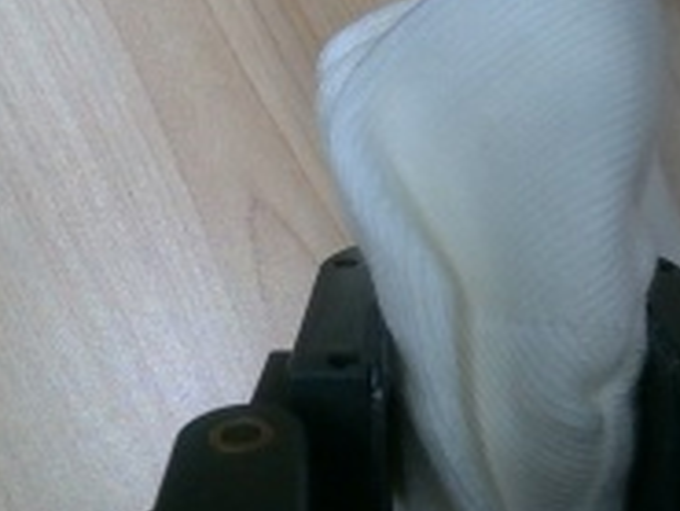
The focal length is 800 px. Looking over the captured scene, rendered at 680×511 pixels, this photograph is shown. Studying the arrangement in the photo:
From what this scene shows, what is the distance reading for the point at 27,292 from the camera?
177 millimetres

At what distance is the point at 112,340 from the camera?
0.176 m

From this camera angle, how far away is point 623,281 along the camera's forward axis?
0.080 m

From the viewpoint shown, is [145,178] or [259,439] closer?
[259,439]

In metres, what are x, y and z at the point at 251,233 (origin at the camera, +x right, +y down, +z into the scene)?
(-0.018, -0.005, 0.175)

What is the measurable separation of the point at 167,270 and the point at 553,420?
11.2 cm

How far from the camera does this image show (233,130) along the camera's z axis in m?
0.175

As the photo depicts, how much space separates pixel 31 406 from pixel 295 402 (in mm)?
116

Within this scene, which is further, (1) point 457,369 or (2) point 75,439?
(2) point 75,439

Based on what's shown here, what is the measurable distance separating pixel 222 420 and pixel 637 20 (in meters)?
0.057

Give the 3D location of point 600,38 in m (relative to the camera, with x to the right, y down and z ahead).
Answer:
(0.026, -0.021, 0.077)

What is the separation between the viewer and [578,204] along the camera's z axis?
0.079 metres

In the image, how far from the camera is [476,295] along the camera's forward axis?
0.083 m

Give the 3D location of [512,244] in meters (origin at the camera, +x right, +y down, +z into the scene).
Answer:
(0.018, -0.001, 0.081)

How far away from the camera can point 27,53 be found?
176 millimetres

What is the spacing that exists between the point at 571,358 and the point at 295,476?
0.031m

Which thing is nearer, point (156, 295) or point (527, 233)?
point (527, 233)

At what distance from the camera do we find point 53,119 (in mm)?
176

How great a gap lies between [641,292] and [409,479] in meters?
0.034

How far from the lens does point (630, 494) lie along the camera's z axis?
0.085m
